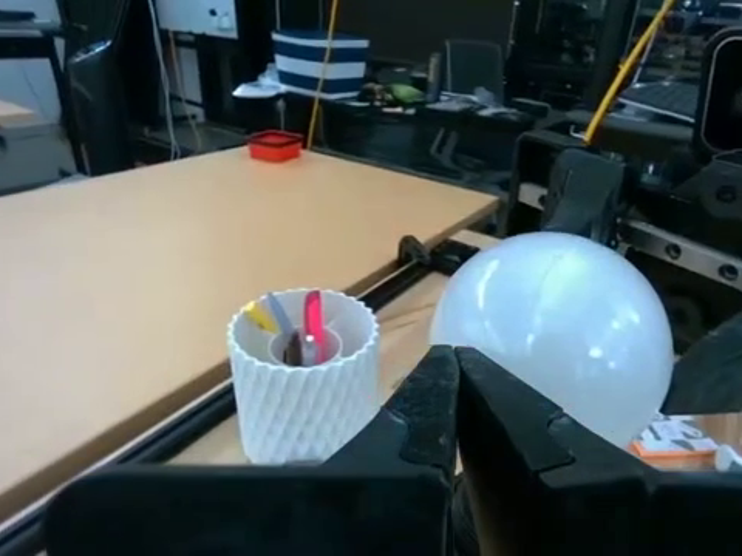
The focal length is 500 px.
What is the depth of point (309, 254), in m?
0.787
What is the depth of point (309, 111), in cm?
216.1
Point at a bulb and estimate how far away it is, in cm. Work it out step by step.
Location: (554, 348)
Endpoints: (464, 265), (670, 378)
Span in pixels = √((670 − 464)² + (378 − 265)²) = 235 px
Actual span ≈ 5.6 cm
Distance = focal length × actual span ÷ span in pixels = 500 × 5.6 ÷ 235 = 11.9 cm
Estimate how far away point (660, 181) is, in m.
0.194
